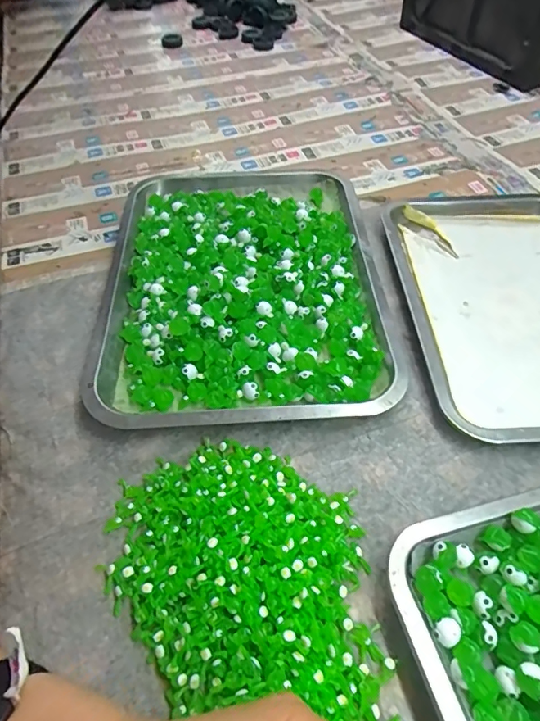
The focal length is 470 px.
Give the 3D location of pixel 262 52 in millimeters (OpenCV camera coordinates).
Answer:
(-14, -562, 862)

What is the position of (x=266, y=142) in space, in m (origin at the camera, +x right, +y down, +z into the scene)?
(-0.005, -0.302, 0.657)

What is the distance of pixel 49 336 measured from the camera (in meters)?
0.437

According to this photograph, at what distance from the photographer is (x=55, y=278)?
0.487m

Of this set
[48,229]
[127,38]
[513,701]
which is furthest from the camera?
[127,38]

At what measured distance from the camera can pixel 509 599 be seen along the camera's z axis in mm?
273

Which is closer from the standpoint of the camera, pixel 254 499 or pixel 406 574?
pixel 406 574

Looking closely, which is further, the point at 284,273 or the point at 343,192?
the point at 343,192

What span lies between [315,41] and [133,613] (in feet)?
3.216

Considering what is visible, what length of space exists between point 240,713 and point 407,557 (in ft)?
0.455

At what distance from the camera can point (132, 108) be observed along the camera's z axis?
0.722 meters

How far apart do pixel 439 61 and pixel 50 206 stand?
27.11 inches

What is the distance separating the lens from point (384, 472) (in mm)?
353

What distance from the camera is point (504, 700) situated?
0.258 metres

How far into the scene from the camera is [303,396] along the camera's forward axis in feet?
1.251

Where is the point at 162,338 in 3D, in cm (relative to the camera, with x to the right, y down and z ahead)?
(-9.4, -1.9, 41.3)

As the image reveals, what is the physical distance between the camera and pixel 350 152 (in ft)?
2.099

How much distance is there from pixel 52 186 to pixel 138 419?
15.65 inches

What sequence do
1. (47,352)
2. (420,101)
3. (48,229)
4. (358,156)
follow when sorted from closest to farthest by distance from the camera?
(47,352), (48,229), (358,156), (420,101)

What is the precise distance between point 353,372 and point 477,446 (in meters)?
0.111

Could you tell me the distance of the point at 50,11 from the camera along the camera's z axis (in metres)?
1.058

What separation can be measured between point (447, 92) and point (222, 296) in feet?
1.860

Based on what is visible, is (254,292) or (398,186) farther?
(398,186)
